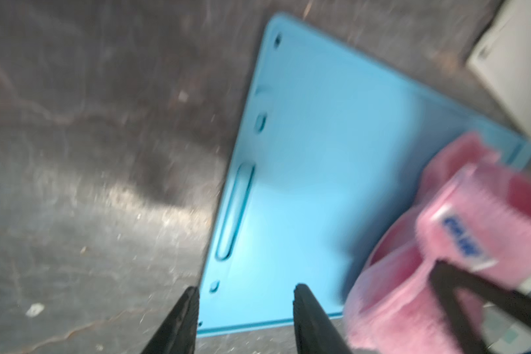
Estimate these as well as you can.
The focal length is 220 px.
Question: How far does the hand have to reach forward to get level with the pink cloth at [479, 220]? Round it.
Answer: 3 centimeters.

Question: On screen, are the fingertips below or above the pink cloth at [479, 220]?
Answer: Below.

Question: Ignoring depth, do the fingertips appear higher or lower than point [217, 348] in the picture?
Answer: Higher.

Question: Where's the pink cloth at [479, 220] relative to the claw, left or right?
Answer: Right.

